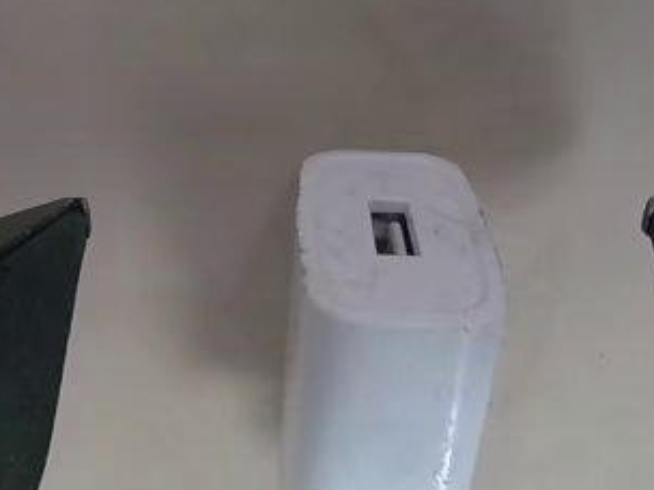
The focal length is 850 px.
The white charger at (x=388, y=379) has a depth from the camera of 9.0 cm.
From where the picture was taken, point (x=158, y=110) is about 10.4 cm away.
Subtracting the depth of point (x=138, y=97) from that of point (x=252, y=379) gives 2.6 cm.
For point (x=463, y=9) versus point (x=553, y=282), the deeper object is point (x=553, y=282).
